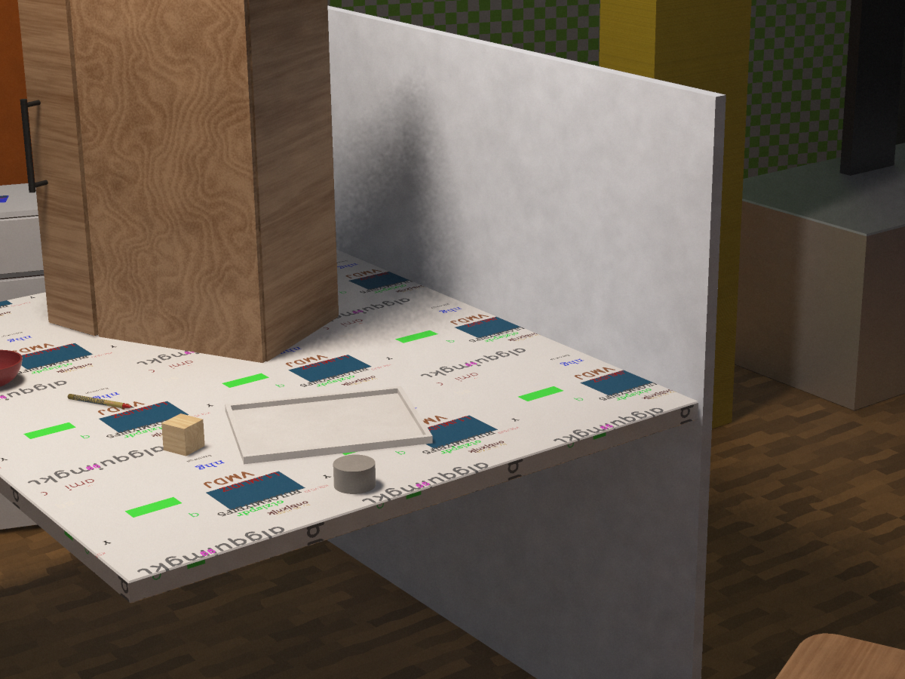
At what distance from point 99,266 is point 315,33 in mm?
515

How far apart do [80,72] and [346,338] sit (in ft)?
1.957

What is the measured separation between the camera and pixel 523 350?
9.095 ft

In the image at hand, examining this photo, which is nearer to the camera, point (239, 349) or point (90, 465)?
point (90, 465)

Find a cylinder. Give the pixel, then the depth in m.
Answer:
(354, 474), 2.259 m

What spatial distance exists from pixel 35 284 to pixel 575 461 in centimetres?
135.5

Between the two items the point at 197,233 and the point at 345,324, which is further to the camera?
the point at 345,324

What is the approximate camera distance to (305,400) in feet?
8.405

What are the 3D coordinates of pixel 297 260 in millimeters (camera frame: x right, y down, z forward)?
(-249, -127, 2782)

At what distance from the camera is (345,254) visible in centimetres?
327.6

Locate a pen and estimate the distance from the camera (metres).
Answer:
(98, 401), 2.570 metres

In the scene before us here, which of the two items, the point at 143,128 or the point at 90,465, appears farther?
the point at 143,128

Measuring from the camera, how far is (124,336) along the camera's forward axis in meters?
2.832

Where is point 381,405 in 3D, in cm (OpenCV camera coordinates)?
(-10.5, 9.7, 255.0)

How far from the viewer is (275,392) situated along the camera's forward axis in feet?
8.568

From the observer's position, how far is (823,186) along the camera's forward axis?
4.466 m

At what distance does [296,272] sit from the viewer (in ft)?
9.138

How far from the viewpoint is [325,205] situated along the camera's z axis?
9.328ft

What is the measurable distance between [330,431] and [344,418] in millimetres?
50
